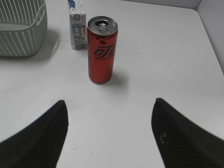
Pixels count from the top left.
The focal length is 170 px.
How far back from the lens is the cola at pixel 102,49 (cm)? About 29.9 cm.
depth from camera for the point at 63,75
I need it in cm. About 39.5 cm.
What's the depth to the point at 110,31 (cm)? About 28.2 cm.
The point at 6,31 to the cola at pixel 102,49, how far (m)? About 0.199 m.
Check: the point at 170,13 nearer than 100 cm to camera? Yes.
